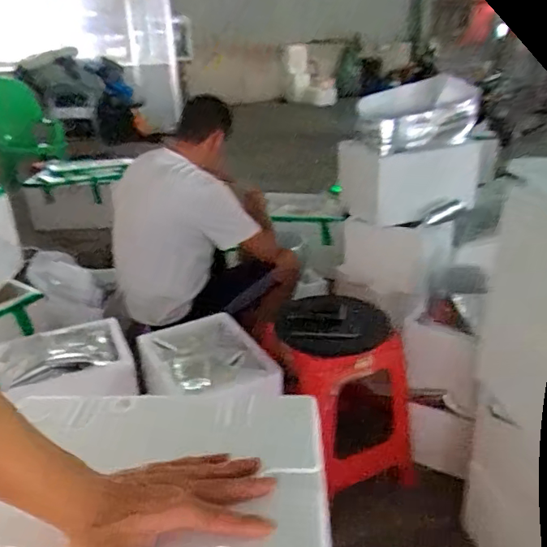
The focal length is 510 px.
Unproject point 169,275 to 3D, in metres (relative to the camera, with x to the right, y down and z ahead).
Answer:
(-0.399, 0.008, 1.950)

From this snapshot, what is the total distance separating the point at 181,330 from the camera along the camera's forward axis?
1420mm

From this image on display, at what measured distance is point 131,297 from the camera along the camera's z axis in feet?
6.631

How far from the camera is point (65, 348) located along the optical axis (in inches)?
52.19

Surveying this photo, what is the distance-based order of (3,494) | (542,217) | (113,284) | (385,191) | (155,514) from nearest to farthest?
(3,494) < (155,514) < (542,217) < (385,191) < (113,284)

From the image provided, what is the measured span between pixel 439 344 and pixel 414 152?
55.6cm

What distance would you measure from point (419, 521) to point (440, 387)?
35.8cm

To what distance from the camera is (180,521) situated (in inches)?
16.18

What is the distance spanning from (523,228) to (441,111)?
1.693ft

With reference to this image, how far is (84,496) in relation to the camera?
38.5 centimetres

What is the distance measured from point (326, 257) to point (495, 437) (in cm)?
82.4

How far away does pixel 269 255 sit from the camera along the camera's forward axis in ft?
5.809

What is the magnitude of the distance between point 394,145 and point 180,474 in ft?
4.052

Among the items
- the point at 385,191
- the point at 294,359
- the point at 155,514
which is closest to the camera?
the point at 155,514

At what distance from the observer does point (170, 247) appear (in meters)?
1.915

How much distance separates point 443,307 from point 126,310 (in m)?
1.242

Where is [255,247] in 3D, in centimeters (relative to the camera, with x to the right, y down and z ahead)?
(-6.3, -8.8, 176.5)

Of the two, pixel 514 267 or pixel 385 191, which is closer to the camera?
pixel 514 267

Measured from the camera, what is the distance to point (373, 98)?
170.4 cm

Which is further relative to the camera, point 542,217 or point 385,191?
point 385,191

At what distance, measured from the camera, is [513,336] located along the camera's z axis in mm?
1261

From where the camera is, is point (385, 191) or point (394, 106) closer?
point (385, 191)

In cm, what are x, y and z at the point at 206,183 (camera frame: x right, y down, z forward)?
(-22.2, -29.7, 168.9)
